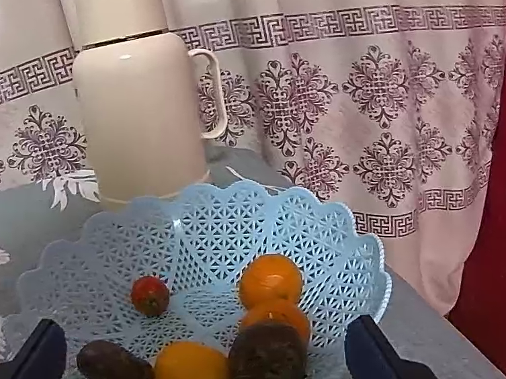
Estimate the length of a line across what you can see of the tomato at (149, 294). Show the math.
Real span ~ 2.8 cm
Edge pixels: (149, 276), (149, 317)
Span in pixels = 317 - 276 = 41 px
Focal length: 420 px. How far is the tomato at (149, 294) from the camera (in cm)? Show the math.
Distance = focal length * real span / span in pixels = 420 * 2.8 / 41 = 28.7 cm
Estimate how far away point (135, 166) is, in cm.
39.2
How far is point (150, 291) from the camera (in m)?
0.27
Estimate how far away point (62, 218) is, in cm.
45.7
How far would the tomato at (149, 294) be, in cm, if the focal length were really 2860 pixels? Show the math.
Distance = focal length * real span / span in pixels = 2860 * 2.8 / 41 = 195.3 cm
